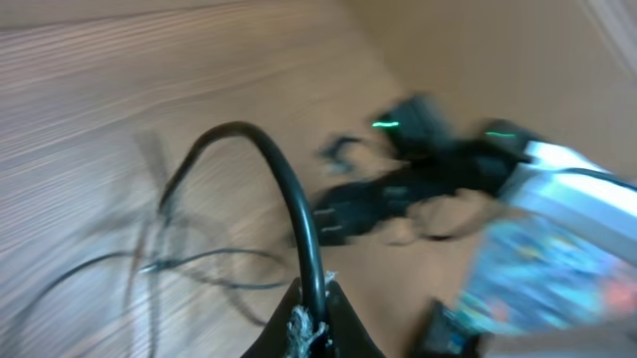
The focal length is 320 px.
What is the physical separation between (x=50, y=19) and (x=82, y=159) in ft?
0.687

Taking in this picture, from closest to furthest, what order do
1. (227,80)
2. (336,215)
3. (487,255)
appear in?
(336,215) < (227,80) < (487,255)

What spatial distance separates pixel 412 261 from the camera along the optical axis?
0.683 m

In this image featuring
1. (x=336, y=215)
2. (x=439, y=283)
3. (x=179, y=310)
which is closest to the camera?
(x=336, y=215)

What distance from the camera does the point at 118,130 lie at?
43.8 cm

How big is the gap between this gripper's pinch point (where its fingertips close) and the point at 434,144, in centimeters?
30.0

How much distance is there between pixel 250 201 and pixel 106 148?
0.679 feet

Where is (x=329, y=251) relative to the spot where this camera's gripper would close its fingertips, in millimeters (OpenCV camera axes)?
(19, 92, 474)

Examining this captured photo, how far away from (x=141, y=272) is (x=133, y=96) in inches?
9.93

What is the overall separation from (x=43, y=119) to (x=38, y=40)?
0.119 m

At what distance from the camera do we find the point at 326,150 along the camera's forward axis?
43.1 centimetres

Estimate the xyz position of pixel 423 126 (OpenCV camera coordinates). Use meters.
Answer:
(0.116, -0.059, 0.362)

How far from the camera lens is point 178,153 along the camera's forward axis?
475 mm

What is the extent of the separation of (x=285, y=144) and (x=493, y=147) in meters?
0.370

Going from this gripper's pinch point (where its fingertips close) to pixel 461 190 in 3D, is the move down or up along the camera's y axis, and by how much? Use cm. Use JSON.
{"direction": "up", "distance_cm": 2.2}

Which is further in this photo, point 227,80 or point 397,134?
point 227,80

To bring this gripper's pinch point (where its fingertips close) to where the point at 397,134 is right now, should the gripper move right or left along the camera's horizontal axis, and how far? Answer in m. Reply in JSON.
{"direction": "right", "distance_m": 0.090}

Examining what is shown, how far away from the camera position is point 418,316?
24.93 inches

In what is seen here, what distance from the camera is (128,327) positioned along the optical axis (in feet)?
1.198

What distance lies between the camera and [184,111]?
50.6cm

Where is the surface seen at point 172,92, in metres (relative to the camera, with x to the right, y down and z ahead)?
(-0.231, -0.137, 0.505)

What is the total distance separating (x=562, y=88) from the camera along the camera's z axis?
72.2cm

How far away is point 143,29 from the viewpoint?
1.698 feet

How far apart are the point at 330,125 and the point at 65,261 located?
498 mm

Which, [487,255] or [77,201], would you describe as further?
[487,255]

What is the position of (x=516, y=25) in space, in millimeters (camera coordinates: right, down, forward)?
(442, -349, 721)

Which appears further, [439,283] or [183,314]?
[439,283]
